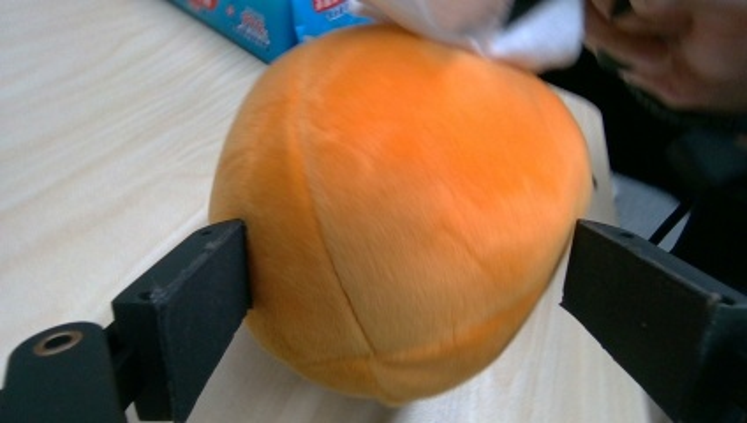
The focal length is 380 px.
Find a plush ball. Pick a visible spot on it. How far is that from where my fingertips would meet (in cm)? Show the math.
Where the fingertips would meet: pixel (408, 233), depth ≈ 11.2 cm
Plush ball: pixel (397, 203), depth ≈ 8.3 cm
Forward = object depth - fingertip depth = 8.3 - 11.2 = -2.9 cm
Right of the fingertips ≈ -0.5 cm
Down from the fingertips ≈ -0.8 cm
Total distance = √(forward² + right² + down²) = √((-2.9)² + (-0.5)² + (-0.8)²) = 3.0 cm
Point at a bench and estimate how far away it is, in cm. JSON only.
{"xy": [97, 115], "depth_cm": 20.8}
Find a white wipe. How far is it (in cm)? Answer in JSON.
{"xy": [494, 22], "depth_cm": 10.0}
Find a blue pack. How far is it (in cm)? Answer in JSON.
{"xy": [265, 20], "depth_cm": 26.4}
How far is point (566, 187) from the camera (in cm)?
8.9
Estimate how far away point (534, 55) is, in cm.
10.6
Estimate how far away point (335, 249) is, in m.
0.076
